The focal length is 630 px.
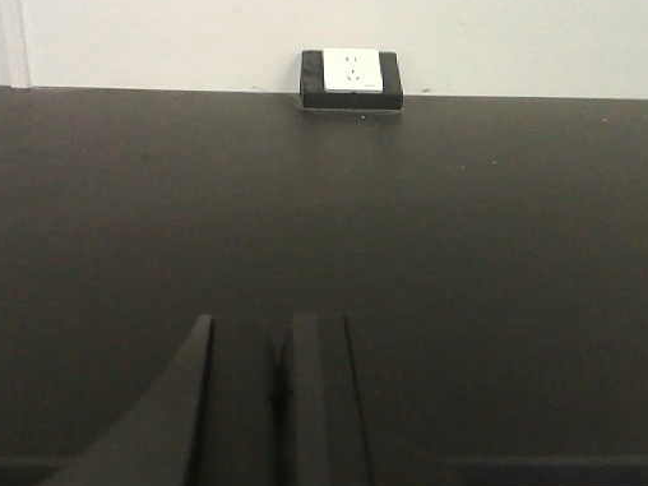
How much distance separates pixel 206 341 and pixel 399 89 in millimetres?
849

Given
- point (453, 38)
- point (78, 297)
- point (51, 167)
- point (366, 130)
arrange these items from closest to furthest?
point (78, 297), point (51, 167), point (366, 130), point (453, 38)

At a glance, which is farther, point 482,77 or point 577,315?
point 482,77

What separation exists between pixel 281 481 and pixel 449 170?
2.177 feet

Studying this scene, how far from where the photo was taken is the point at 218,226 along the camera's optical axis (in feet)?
1.838

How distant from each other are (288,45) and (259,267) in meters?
0.554

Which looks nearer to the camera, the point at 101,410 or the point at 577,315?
the point at 101,410

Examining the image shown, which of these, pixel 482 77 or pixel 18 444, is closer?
pixel 18 444

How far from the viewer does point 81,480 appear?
0.072 meters

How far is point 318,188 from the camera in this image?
2.138ft

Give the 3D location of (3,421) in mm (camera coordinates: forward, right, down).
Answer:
(343, -175, 98)

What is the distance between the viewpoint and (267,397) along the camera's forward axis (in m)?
0.095

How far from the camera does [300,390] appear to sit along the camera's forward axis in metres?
0.093

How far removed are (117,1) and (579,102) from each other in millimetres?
721

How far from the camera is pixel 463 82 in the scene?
3.288 ft

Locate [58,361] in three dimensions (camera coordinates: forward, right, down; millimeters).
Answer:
(388, -165, 74)

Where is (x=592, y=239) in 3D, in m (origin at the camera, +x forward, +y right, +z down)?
(0.584, 0.237, -0.004)

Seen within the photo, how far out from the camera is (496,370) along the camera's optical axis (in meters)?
0.414

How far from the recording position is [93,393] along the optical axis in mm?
366

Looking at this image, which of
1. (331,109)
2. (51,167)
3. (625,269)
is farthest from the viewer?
(331,109)

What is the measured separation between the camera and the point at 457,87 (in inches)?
39.56

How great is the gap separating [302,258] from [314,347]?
418 mm

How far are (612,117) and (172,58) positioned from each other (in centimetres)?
65.1
